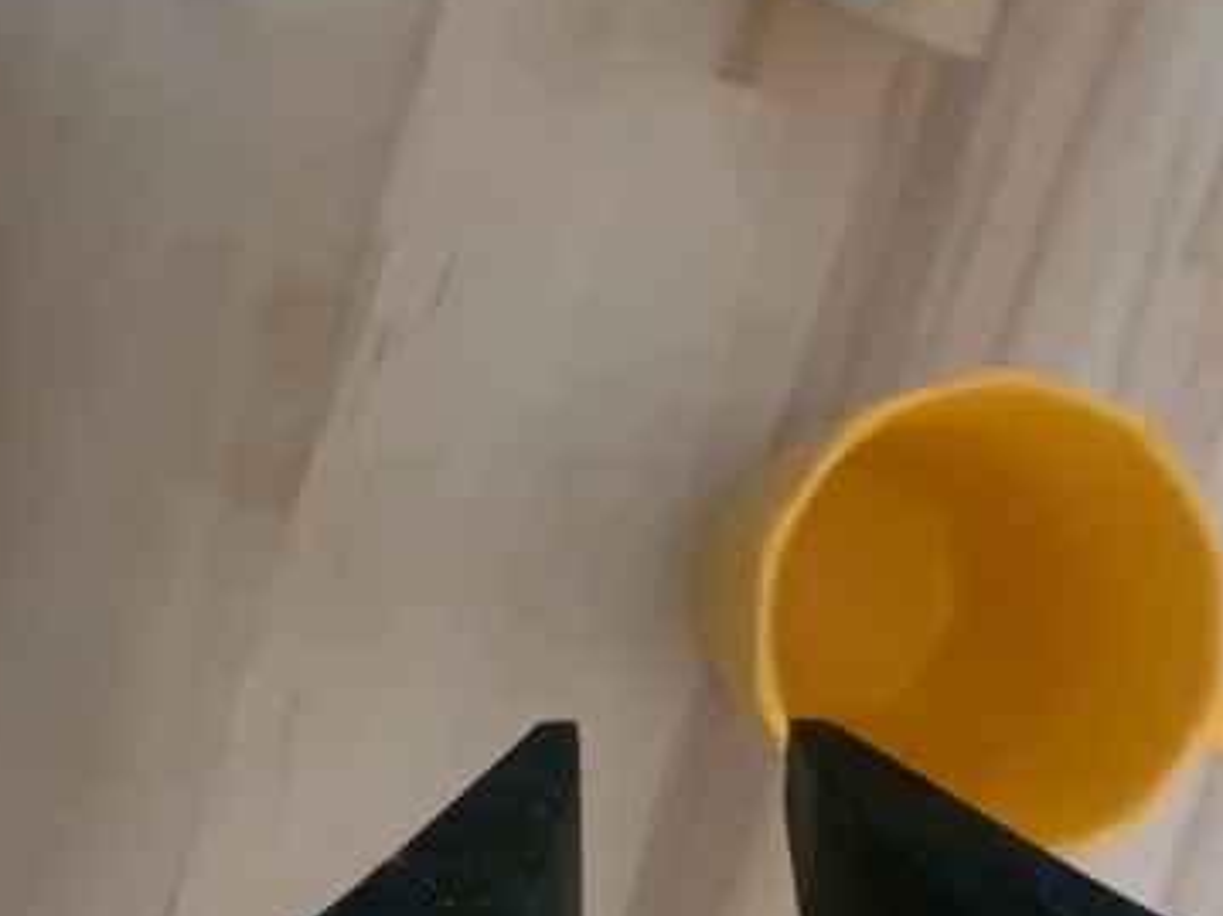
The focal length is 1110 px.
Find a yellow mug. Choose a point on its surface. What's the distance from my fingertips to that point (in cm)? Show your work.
Where the fingertips would meet: pixel (699, 761), depth ~ 10.9 cm
Yellow mug: pixel (996, 607), depth ~ 27.2 cm
Forward = object depth - fingertip depth = 27.2 - 10.9 = 16.3 cm
Right of the fingertips ~ 8.9 cm
Down from the fingertips ~ -1.0 cm
Total distance = sqrt(forward**2 + right**2 + down**2) = sqrt(16.3**2 + 8.9**2 + (-1.0)**2) = 18.6 cm
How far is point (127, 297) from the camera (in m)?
0.270
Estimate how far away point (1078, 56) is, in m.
0.290
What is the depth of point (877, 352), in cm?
29.0
